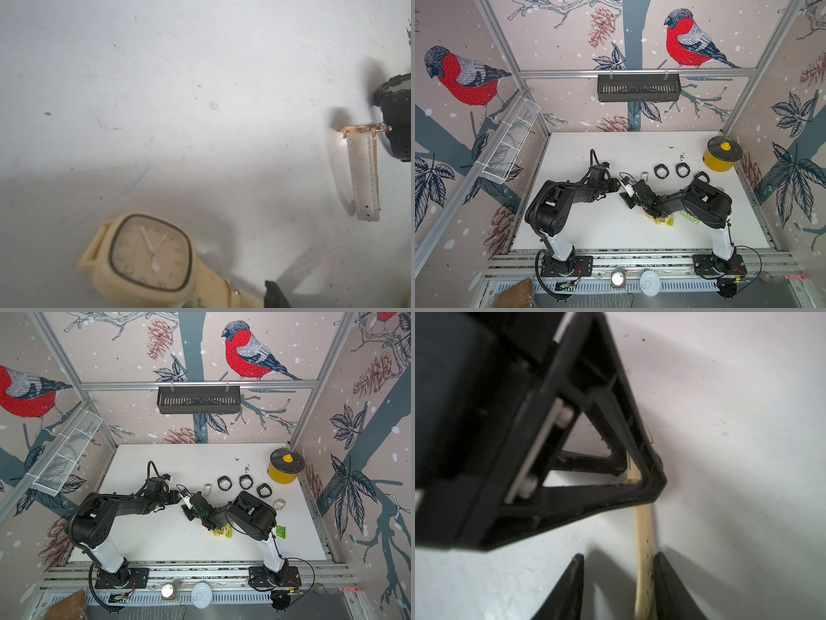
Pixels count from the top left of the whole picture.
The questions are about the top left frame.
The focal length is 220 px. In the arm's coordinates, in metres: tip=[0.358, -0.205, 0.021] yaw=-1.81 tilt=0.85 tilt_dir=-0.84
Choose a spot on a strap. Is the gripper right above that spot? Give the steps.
Strap: pixel (208, 291)
Where the gripper would land: (222, 292)
Error right in the picture ≈ -0.008 m
Error up in the picture ≈ 0.002 m
Picture right, in the arm's axes = (cos(yaw), sin(yaw)) = (cos(-1.81), sin(-1.81)) = (-0.237, -0.972)
Picture up, in the arm's axes = (-sin(yaw), cos(yaw)) = (0.972, -0.237)
Move = error right × picture right + error up × picture up = -0.008 × (-0.237, -0.972) + 0.002 × (0.972, -0.237) = (0.004, 0.007) m
Goal = tip + move = (0.358, -0.205) + (0.004, 0.007) = (0.362, -0.198) m
Distance to move = √(0.004² + 0.007²) = 0.008 m
Lined up (within 0.02 m)? 0.008 < 0.02, so yes
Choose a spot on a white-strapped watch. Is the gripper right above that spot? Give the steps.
White-strapped watch: pixel (364, 174)
Where the gripper would land: (222, 292)
Error right in the picture ≈ 0.110 m
Error up in the picture ≈ 0.055 m
Picture right, in the arm's axes = (cos(yaw), sin(yaw)) = (cos(-1.81), sin(-1.81)) = (-0.237, -0.972)
Picture up, in the arm's axes = (-sin(yaw), cos(yaw)) = (0.972, -0.237)
Move = error right × picture right + error up × picture up = 0.110 × (-0.237, -0.972) + 0.055 × (0.972, -0.237) = (0.027, -0.120) m
Goal = tip + move = (0.358, -0.205) + (0.027, -0.120) = (0.385, -0.325) m
Distance to move = √(0.027² + (-0.120)²) = 0.123 m
Lined up (within 0.02 m)? 0.123 ≥ 0.02, so no
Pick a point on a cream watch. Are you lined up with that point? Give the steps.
Cream watch: pixel (143, 281)
Where the gripper would land: (222, 292)
Error right in the picture ≈ -0.036 m
Error up in the picture ≈ 0.011 m
Picture right, in the arm's axes = (cos(yaw), sin(yaw)) = (cos(-1.81), sin(-1.81)) = (-0.237, -0.972)
Picture up, in the arm's axes = (-sin(yaw), cos(yaw)) = (0.972, -0.237)
Move = error right × picture right + error up × picture up = -0.036 × (-0.237, -0.972) + 0.011 × (0.972, -0.237) = (0.019, 0.032) m
Goal = tip + move = (0.358, -0.205) + (0.019, 0.032) = (0.377, -0.173) m
Distance to move = √(0.019² + 0.032²) = 0.037 m
Lined up (within 0.02 m)? 0.037 ≥ 0.02, so no
